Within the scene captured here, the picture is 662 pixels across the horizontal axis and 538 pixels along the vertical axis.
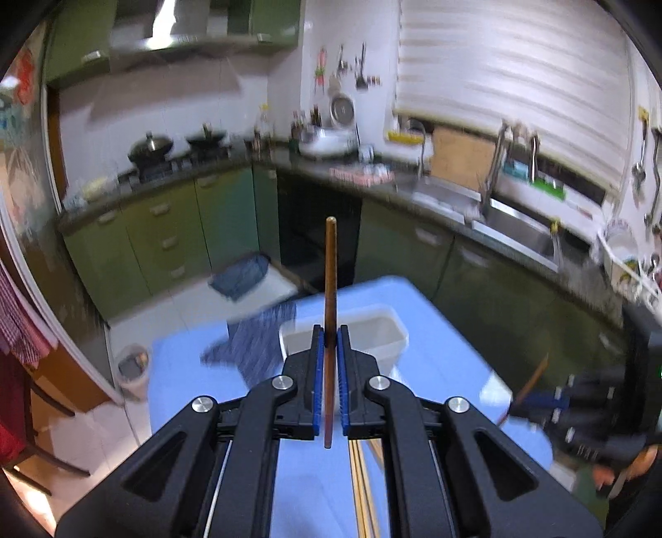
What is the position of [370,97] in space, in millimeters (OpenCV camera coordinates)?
(256, -1068, 1297)

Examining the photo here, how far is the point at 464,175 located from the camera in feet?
3.54

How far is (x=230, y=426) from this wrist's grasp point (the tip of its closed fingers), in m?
0.07

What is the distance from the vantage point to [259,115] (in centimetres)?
183.2

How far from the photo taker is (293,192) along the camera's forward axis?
4.261 feet

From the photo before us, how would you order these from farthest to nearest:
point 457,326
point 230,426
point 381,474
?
point 457,326 → point 381,474 → point 230,426

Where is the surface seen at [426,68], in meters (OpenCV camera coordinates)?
(0.557, -1.152, 1.031)

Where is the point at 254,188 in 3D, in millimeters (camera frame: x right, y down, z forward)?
(-494, -550, 1582)

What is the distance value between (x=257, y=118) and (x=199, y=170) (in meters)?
0.94

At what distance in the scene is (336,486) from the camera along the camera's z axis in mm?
253

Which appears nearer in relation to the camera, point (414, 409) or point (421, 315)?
point (414, 409)

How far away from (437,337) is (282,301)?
4.009 ft

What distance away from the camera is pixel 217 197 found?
1428 millimetres

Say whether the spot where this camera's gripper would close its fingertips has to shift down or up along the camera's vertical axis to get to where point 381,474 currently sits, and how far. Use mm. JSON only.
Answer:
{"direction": "down", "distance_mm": 251}

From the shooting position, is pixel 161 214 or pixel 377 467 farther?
pixel 161 214

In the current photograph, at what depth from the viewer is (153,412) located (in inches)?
12.08

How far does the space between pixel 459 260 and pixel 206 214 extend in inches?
55.05

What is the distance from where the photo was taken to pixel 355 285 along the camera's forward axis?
125.3cm

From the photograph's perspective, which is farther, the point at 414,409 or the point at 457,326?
the point at 457,326

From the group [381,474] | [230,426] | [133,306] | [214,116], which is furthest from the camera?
[214,116]

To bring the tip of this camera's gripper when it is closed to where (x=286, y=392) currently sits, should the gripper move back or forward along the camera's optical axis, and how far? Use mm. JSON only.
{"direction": "back", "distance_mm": 55}

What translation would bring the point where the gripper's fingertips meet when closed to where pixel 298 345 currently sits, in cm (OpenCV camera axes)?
(-3.6, 5.5, 16.6)

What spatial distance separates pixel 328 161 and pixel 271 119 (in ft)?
3.17

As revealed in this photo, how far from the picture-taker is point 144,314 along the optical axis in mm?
1370

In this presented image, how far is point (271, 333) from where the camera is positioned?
18.72 inches

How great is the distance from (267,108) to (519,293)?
215.1cm

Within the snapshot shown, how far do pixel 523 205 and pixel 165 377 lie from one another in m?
1.47
